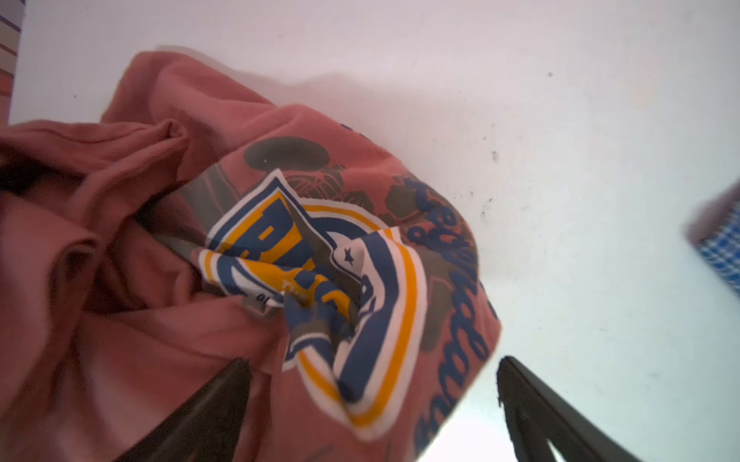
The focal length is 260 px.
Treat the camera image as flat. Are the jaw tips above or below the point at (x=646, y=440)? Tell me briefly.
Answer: The jaw tips appear above the point at (x=646, y=440) in the camera image.
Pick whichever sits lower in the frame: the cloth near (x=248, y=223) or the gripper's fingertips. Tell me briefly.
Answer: The gripper's fingertips are lower in the frame.
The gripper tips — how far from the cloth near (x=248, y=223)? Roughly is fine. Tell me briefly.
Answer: From the fingertips, the distance to the cloth near (x=248, y=223) comes to 8 centimetres.
